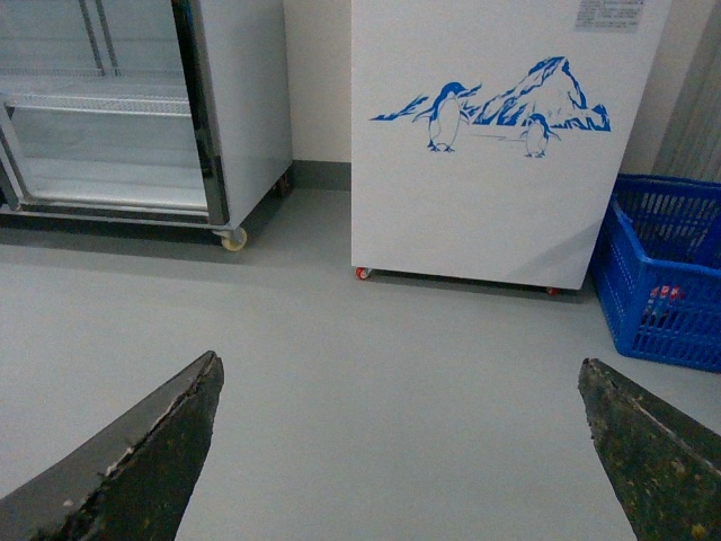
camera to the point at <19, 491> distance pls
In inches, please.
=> 2.3 in or so.
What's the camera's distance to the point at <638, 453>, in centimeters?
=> It's 8.1 cm away.
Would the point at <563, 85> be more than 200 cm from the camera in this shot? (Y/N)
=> N
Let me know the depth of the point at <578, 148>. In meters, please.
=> Approximately 0.795 m.
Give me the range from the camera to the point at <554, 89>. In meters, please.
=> 0.754 m, roughly.
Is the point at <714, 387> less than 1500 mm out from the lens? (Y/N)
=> Y
